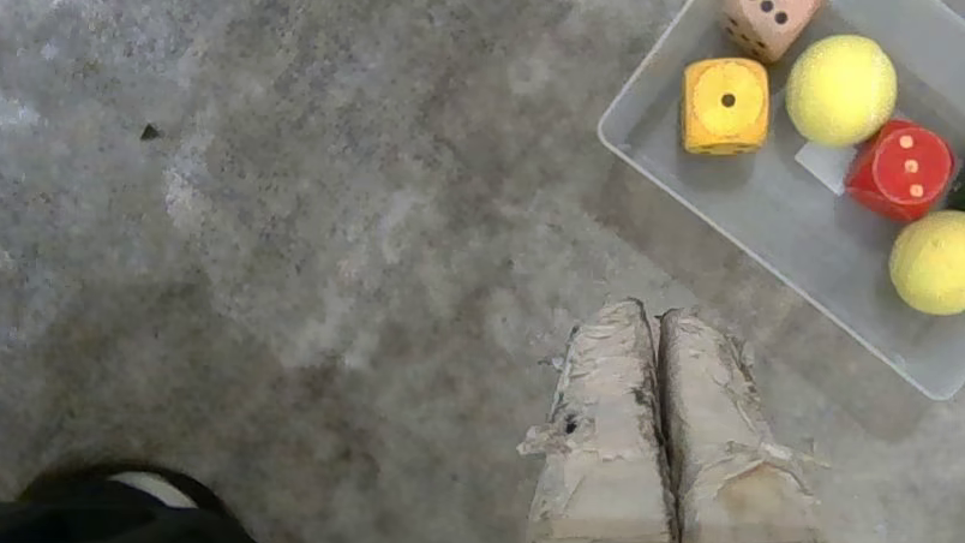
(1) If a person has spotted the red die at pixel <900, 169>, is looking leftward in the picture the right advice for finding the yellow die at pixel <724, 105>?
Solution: yes
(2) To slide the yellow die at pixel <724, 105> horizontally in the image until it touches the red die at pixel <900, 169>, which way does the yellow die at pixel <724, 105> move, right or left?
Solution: right
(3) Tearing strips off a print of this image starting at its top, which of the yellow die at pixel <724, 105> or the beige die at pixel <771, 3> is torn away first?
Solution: the beige die
